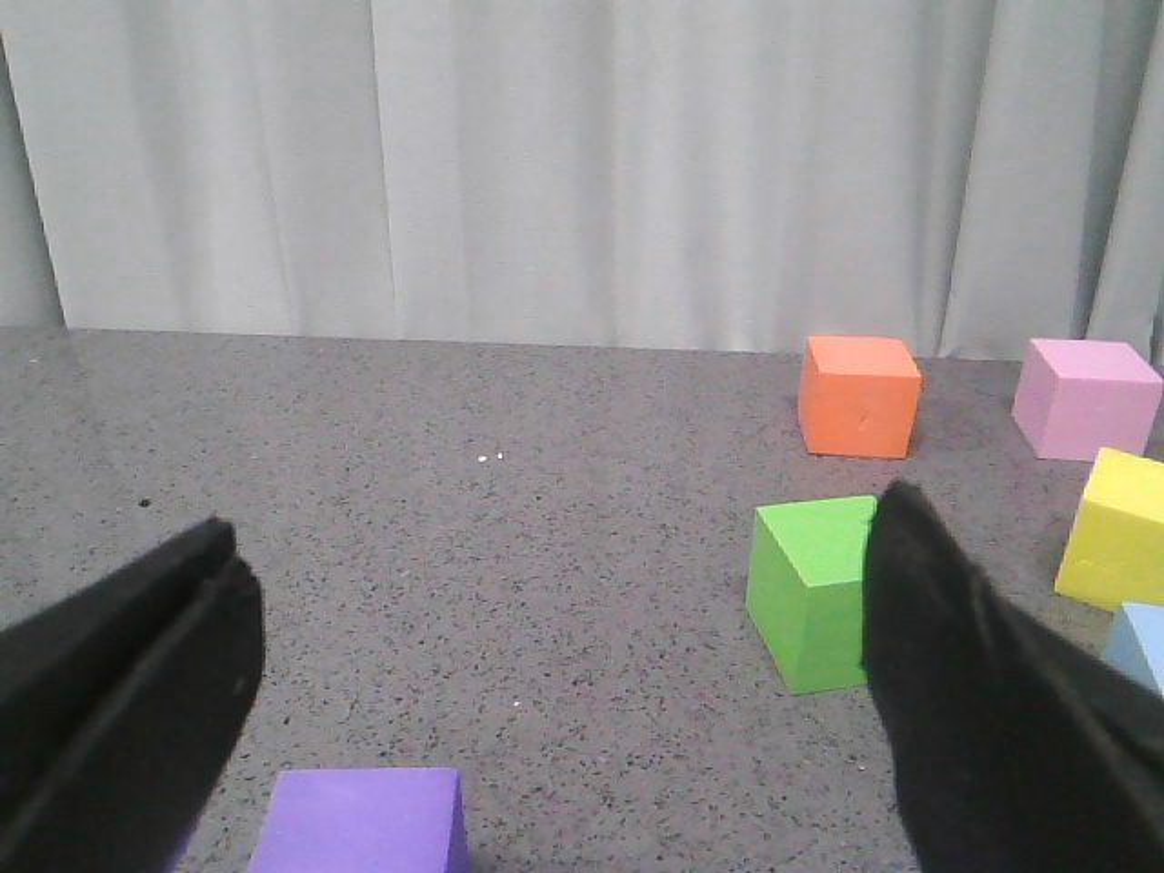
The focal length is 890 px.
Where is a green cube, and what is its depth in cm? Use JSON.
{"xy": [806, 610], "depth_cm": 38.3}
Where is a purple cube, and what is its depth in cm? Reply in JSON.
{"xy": [333, 819], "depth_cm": 28.2}
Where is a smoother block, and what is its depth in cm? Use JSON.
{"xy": [1113, 559], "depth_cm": 44.3}
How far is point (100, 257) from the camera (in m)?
0.744
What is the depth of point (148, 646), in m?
0.076
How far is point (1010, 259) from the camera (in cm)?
67.6
